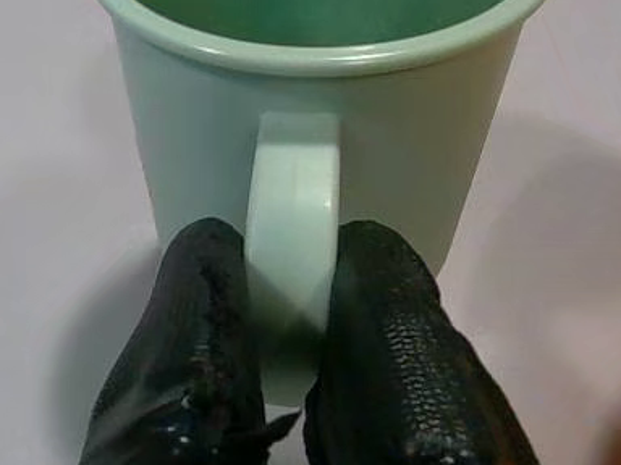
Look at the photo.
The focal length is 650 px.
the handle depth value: 8.7 centimeters
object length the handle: 4.1 centimeters
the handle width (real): 1.1 centimeters
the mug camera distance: 17.6 centimeters
